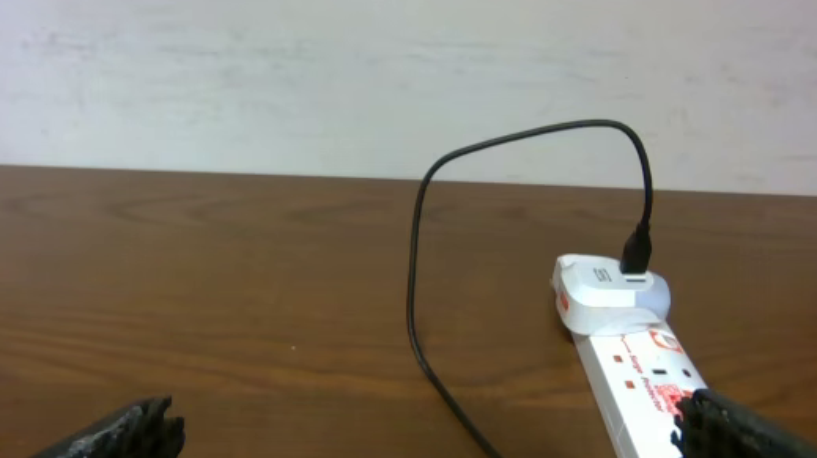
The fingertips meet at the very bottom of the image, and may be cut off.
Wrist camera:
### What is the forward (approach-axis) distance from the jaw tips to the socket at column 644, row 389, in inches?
6.6 in from the fingertips.

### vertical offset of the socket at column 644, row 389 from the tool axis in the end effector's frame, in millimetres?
Go 123 mm down.

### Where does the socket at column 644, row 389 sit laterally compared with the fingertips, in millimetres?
About 134 mm right, I think.

